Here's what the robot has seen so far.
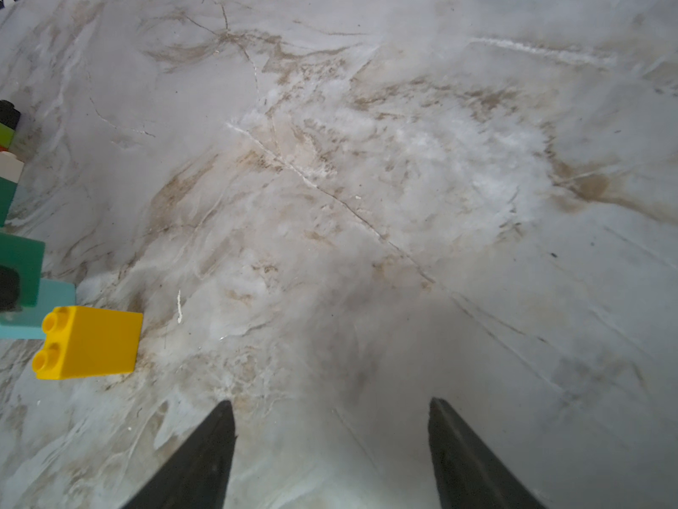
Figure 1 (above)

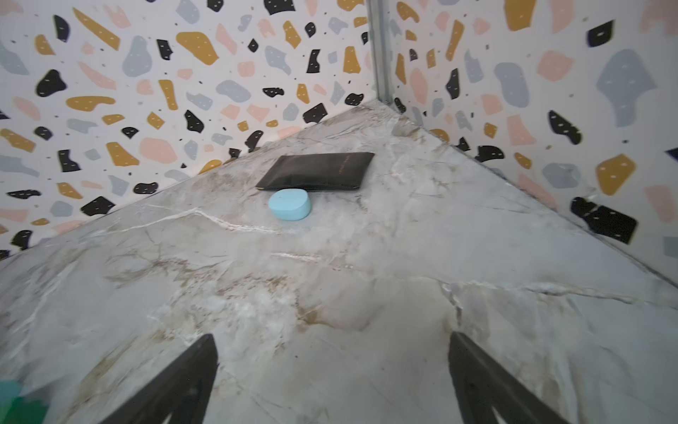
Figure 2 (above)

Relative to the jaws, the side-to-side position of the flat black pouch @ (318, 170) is 0.025 metres left.
